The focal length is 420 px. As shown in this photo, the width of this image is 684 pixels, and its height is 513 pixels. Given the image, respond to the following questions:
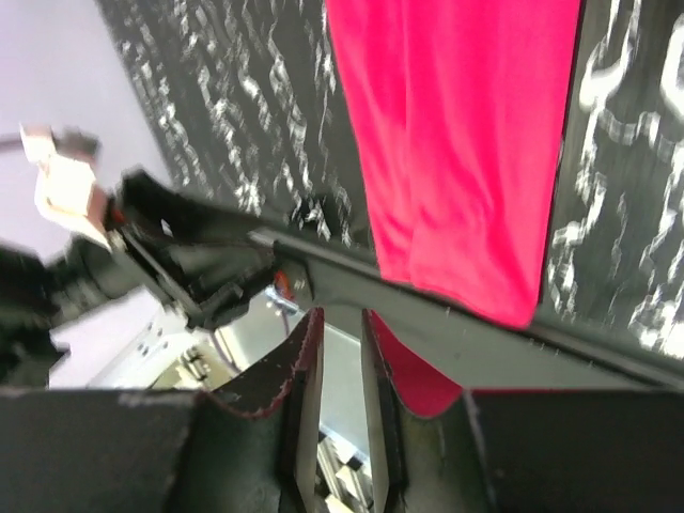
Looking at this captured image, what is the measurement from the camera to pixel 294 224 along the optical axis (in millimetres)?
550

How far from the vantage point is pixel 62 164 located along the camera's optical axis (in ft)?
0.905

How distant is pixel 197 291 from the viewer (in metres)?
0.359

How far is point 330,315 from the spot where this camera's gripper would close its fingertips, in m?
0.465

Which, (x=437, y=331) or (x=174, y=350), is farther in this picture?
(x=174, y=350)

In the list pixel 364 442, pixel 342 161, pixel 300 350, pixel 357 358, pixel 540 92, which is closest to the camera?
pixel 300 350

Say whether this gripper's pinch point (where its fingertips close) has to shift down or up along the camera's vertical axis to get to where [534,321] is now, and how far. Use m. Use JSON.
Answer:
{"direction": "down", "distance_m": 0.033}

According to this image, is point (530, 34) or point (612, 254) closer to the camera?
point (530, 34)

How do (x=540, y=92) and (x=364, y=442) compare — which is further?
(x=364, y=442)

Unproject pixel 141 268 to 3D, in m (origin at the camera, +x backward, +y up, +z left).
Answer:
(-0.324, -0.006, 0.159)

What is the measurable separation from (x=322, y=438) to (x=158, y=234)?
2.469ft

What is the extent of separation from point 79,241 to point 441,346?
0.366 meters

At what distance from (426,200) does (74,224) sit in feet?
0.890

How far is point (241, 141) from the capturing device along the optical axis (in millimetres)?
532

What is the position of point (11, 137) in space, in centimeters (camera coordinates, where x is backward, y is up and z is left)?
(-61.9, 18.5, 50.1)

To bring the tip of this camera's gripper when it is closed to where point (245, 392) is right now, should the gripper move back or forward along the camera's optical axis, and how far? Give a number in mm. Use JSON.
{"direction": "back", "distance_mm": 73}

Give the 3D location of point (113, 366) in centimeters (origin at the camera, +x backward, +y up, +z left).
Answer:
(-54.6, -13.8, 30.6)

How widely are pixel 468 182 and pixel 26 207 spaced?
0.691 meters

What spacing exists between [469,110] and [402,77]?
60 millimetres

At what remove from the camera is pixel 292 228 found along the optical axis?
55.7cm

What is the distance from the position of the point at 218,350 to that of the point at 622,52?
1.113m

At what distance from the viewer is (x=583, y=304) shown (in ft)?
1.063

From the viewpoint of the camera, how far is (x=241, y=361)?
1058 millimetres

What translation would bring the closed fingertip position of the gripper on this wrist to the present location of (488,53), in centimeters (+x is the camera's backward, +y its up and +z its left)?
(-11.8, 15.3, -9.3)

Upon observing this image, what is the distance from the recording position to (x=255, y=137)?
504 mm

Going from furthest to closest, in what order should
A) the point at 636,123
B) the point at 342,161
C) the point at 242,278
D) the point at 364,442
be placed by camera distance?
the point at 364,442 > the point at 342,161 > the point at 242,278 > the point at 636,123

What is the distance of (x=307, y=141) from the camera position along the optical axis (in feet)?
1.460
